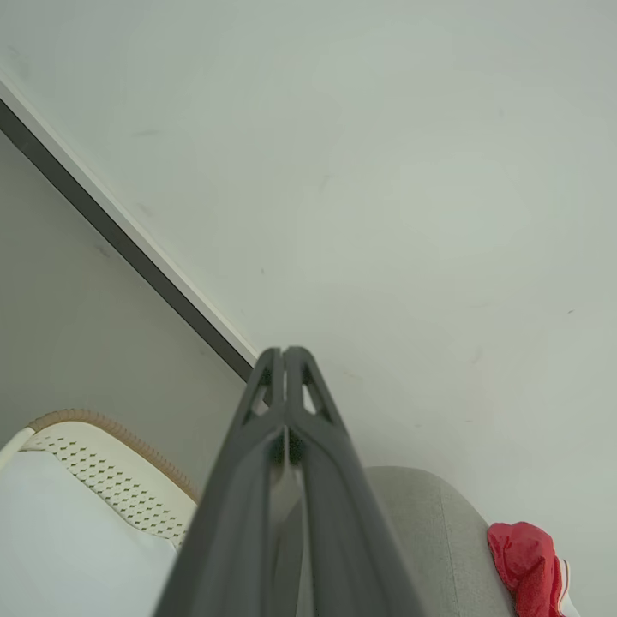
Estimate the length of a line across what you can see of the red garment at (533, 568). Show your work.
True size ≈ 8.3 cm
Edges: (500, 578), (558, 561)
Size in the image = √((558 - 500)² + (578 - 561)²) = 60 px
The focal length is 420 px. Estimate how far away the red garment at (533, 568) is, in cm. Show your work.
Depth = focal length · true size / size in the image = 420 · 8.3 / 60 = 58.1 cm
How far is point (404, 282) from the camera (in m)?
0.707
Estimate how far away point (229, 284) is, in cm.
76.1
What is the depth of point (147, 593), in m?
0.464
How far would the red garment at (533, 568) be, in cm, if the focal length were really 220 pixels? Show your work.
Depth = focal length · true size / size in the image = 220 · 8.3 / 60 = 30.4 cm
